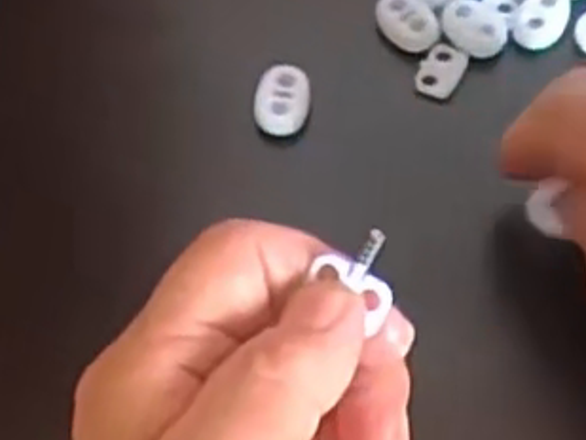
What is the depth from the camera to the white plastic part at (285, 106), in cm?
33.0
